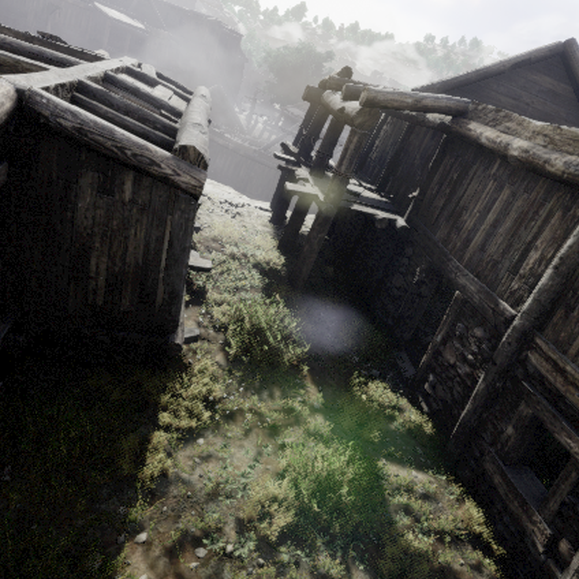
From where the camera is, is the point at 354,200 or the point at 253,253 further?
the point at 253,253

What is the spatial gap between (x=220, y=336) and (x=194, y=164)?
142 inches

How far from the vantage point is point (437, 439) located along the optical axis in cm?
757

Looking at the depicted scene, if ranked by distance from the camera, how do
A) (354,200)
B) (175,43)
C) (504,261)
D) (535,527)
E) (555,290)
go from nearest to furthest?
(535,527) < (555,290) < (504,261) < (354,200) < (175,43)

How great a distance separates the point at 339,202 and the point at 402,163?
2.85 m

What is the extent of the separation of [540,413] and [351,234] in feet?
29.3

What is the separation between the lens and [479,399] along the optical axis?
22.5ft

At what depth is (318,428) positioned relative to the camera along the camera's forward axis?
7.06 metres

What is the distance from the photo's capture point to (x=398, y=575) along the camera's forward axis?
5444 millimetres

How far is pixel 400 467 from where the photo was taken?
6961mm

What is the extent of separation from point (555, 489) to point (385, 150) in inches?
403

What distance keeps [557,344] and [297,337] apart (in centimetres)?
440

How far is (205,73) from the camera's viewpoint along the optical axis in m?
54.6

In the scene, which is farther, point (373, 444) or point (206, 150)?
point (373, 444)

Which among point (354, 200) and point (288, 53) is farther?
point (288, 53)

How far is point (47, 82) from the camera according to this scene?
6005mm

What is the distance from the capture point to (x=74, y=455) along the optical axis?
515 centimetres

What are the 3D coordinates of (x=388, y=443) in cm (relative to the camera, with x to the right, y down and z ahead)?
(165, 250, 736)

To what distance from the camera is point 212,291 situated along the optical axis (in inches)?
391

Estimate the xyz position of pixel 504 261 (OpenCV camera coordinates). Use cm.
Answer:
(366, -49, 716)

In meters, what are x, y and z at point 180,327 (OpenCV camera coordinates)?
(-1.76, 0.58, 7.42)

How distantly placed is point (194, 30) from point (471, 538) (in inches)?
2206

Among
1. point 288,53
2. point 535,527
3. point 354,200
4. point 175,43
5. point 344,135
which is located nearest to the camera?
point 535,527
